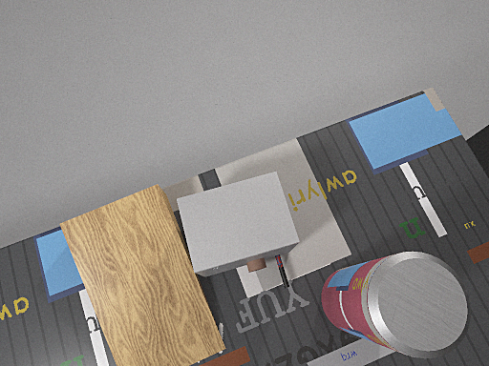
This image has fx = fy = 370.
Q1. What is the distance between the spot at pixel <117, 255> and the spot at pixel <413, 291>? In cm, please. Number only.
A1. 22.2

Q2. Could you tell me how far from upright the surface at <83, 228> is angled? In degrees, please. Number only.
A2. 76

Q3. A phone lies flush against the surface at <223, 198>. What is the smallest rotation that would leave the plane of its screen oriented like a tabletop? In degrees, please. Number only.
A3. 0

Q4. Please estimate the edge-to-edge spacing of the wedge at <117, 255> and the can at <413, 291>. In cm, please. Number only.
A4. 8.7

